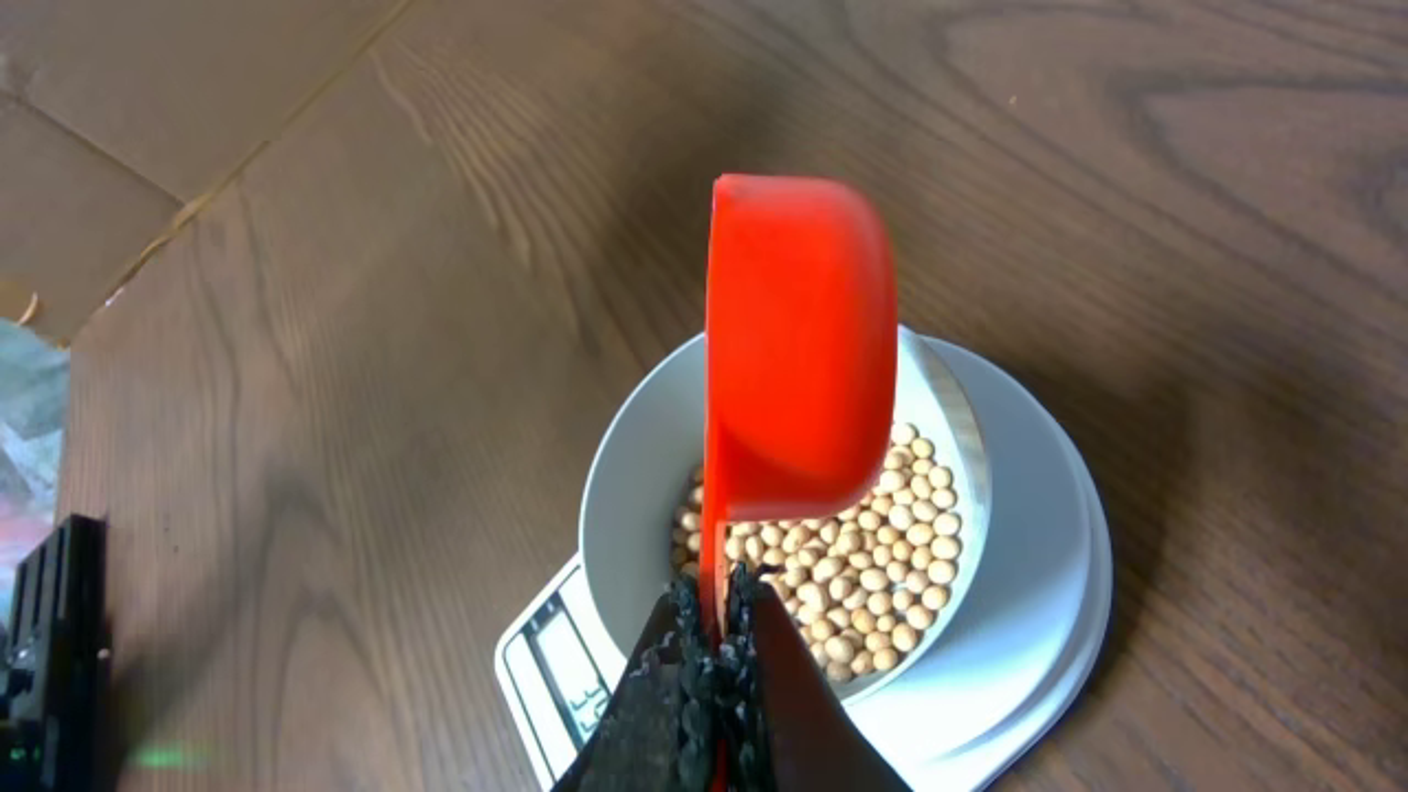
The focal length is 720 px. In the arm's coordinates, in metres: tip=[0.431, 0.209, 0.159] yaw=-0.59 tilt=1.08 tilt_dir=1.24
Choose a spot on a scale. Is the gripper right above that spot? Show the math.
Scale: pixel (955, 718)
Going straight down, the gripper lands at: (900, 766)
Error right in the picture ≈ 0.017 m
Error up in the picture ≈ 0.011 m
Picture right, in the arm's axes = (cos(yaw), sin(yaw)) = (cos(-0.59), sin(-0.59)) = (0.831, -0.556)
Picture up, in the arm's axes = (-sin(yaw), cos(yaw)) = (0.556, 0.831)
Move = error right * picture right + error up * picture up = 0.017 * (0.831, -0.556) + 0.011 * (0.556, 0.831) = (0.020, 0.000) m
Target = tip + move = (0.431, 0.209) + (0.020, 0.000) = (0.451, 0.209) m
Distance to move = sqrt(0.020^2 + 0.000^2) = 0.02000 m
Lined up (within 0.02 m)? 0.02000 >= 0.02, so no
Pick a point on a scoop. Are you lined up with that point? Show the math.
Scoop: pixel (799, 309)
Going straight down, the gripper lands at: (900, 766)
Error right in the picture ≈ 0.022 m (measured parallel to the ground, though from here the point appears left of the landing spot)
Error up in the picture ≈ 0.043 m
Picture right, in the arm's axes = (cos(yaw), sin(yaw)) = (cos(-0.59), sin(-0.59)) = (0.831, -0.556)
Picture up, in the arm's axes = (-sin(yaw), cos(yaw)) = (0.556, 0.831)
Move = error right * picture right + error up * picture up = 0.022 * (0.831, -0.556) + 0.043 * (0.556, 0.831) = (0.042, 0.024) m
Target = tip + move = (0.431, 0.209) + (0.042, 0.024) = (0.473, 0.233) m
Distance to move = sqrt(0.042^2 + 0.024^2) = 0.048 m
Lined up (within 0.02 m)? 0.048 >= 0.02, so no
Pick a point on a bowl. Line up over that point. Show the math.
Bowl: pixel (652, 443)
Going straight down, the gripper lands at: (900, 766)
Error right in the picture ≈ -0.060 m
Error up in the picture ≈ 0.096 m
Picture right, in the arm's axes = (cos(yaw), sin(yaw)) = (cos(-0.59), sin(-0.59)) = (0.831, -0.556)
Picture up, in the arm's axes = (-sin(yaw), cos(yaw)) = (0.556, 0.831)
Move = error right * picture right + error up * picture up = -0.060 * (0.831, -0.556) + 0.096 * (0.556, 0.831) = (0.004, 0.113) m
Target = tip + move = (0.431, 0.209) + (0.004, 0.113) = (0.435, 0.322) m
Distance to move = sqrt(0.004^2 + 0.113^2) = 0.113 m
Lined up already (within 0.02 m)? 0.113 >= 0.02, so no
